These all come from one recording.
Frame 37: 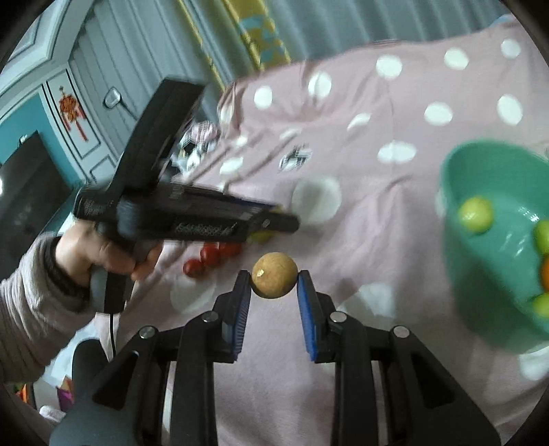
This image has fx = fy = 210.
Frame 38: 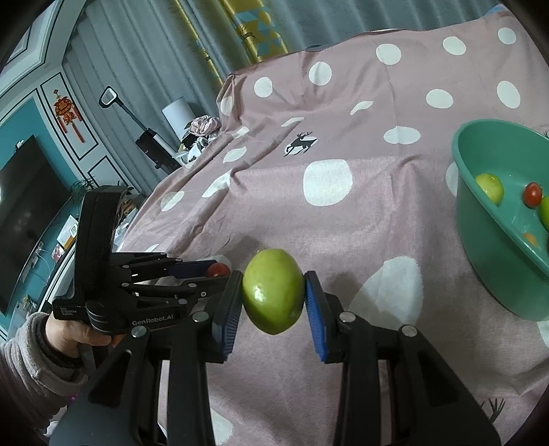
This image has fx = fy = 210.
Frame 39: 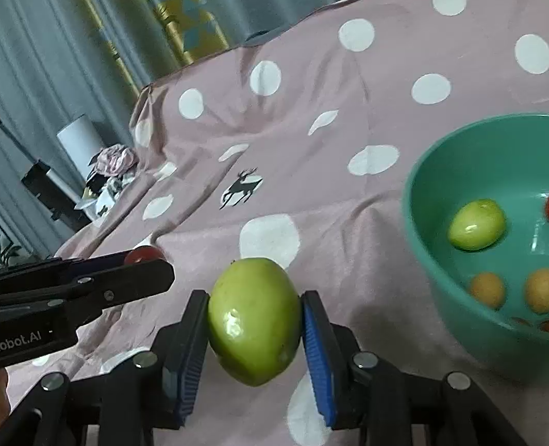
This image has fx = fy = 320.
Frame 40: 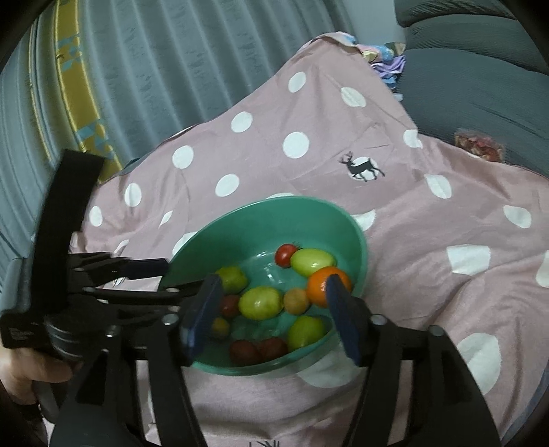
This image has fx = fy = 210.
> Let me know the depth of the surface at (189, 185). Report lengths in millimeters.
Around 557 millimeters.
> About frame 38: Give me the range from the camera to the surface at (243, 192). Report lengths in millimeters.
Around 334 millimeters.
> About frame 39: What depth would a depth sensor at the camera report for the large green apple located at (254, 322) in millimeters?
Around 97 millimeters.
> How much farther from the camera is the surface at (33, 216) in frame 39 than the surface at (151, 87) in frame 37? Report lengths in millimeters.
630 millimeters.
